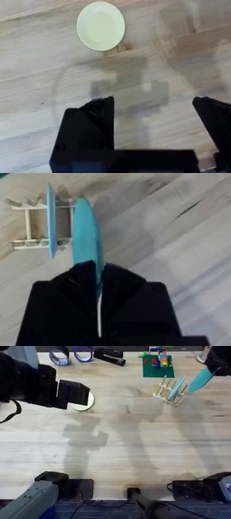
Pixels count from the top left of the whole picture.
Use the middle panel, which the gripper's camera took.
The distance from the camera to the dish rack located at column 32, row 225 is sixteen inches.
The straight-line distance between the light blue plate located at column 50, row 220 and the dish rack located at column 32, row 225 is five inches.
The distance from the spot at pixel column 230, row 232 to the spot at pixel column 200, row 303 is five inches.
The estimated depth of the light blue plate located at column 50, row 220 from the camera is twelve inches.
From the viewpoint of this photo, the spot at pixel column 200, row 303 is eighteen inches away.
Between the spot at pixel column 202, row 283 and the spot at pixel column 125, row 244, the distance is six inches.
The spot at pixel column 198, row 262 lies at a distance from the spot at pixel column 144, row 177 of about seven inches.
